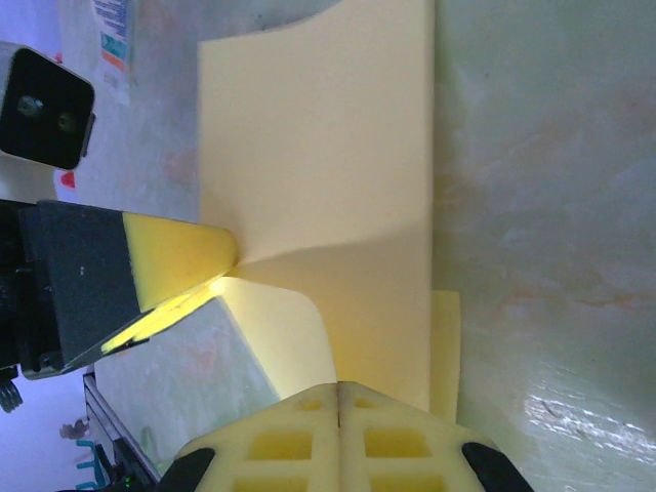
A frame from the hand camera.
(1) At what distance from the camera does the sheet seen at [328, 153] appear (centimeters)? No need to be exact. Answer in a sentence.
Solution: The camera sees the sheet seen at [328, 153] at a depth of 15 centimeters.
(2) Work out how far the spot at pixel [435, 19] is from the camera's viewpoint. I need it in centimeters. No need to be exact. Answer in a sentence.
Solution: The camera sees the spot at pixel [435, 19] at a depth of 12 centimeters.
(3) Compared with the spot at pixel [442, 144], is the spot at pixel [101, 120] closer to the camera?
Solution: No.
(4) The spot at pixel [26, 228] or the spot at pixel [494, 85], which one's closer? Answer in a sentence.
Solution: Weighing the spot at pixel [494, 85] against the spot at pixel [26, 228] for camera distance, the nearer is the spot at pixel [494, 85].
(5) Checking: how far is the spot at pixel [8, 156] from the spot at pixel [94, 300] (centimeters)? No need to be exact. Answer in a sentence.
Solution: As the crow flies, the spot at pixel [8, 156] to the spot at pixel [94, 300] is 8 centimeters.
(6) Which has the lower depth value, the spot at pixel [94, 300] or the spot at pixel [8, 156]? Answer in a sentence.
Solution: In this photo, of the spot at pixel [94, 300] and the spot at pixel [8, 156], the one closer to the camera is the spot at pixel [94, 300].
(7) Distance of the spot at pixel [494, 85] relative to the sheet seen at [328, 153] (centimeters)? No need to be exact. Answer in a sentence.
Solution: The straight-line distance between the sheet seen at [328, 153] and the spot at pixel [494, 85] is 6 centimeters.
